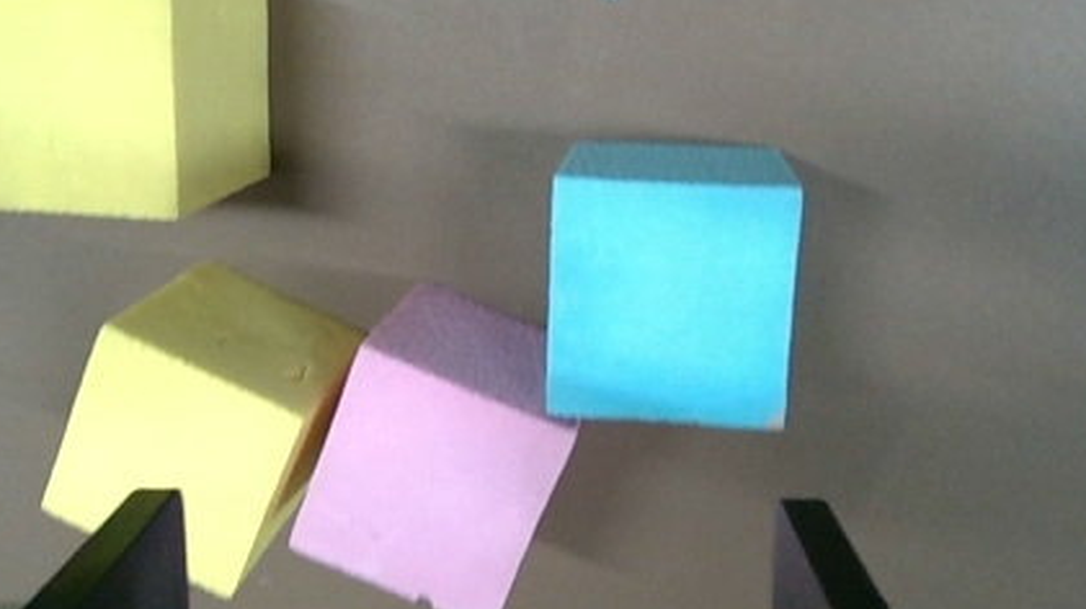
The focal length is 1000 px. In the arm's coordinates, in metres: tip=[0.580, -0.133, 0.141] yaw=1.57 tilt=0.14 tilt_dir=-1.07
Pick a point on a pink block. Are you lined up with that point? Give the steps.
Pink block: pixel (442, 458)
Spot straight below the gripper: (546, 366)
Offset right in the image ~ -0.028 m
Offset up in the image ~ -0.026 m
Image right, in the arm's axes = (cos(yaw), sin(yaw)) = (cos(1.57), sin(1.57)) = (0.001, 1.000)
Image up, in the arm's axes = (-sin(yaw), cos(yaw)) = (-1.000, 0.001)
Move = offset right * image right + offset up * image up = -0.028 * (0.001, 1.000) + (-0.026) * (-1.000, 0.001) = (0.026, -0.028) m
Goal = tip + move = (0.580, -0.133) + (0.026, -0.028) = (0.606, -0.161) m
Length of the move = sqrt(0.026**2 + (-0.028)**2) = 0.038 m
Lined up (within 0.02 m)? 0.038 >= 0.02, so no
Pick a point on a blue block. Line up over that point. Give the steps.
Blue block: pixel (677, 236)
Spot straight below the gripper: (546, 366)
Offset right in the image ~ 0.032 m
Offset up in the image ~ 0.034 m
Image right, in the arm's axes = (cos(yaw), sin(yaw)) = (cos(1.57), sin(1.57)) = (0.001, 1.000)
Image up, in the arm's axes = (-sin(yaw), cos(yaw)) = (-1.000, 0.001)
Move = offset right * image right + offset up * image up = 0.032 * (0.001, 1.000) + 0.034 * (-1.000, 0.001) = (-0.034, 0.032) m
Goal = tip + move = (0.580, -0.133) + (-0.034, 0.032) = (0.546, -0.101) m
Length of the move = sqrt((-0.034)**2 + 0.032**2) = 0.047 m
Lined up already (within 0.02 m)? 0.047 >= 0.02, so no
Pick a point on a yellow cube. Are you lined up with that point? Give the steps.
Yellow cube: pixel (109, 81)
Spot straight below the gripper: (546, 366)
Offset right in the image ~ -0.109 m
Offset up in the image ~ 0.072 m
Image right, in the arm's axes = (cos(yaw), sin(yaw)) = (cos(1.57), sin(1.57)) = (0.001, 1.000)
Image up, in the arm's axes = (-sin(yaw), cos(yaw)) = (-1.000, 0.001)
Move = offset right * image right + offset up * image up = -0.109 * (0.001, 1.000) + 0.072 * (-1.000, 0.001) = (-0.072, -0.109) m
Goal = tip + move = (0.580, -0.133) + (-0.072, -0.109) = (0.508, -0.242) m
Length of the move = sqrt((-0.072)**2 + (-0.109)**2) = 0.131 m
Lined up (within 0.02 m)? 0.131 >= 0.02, so no
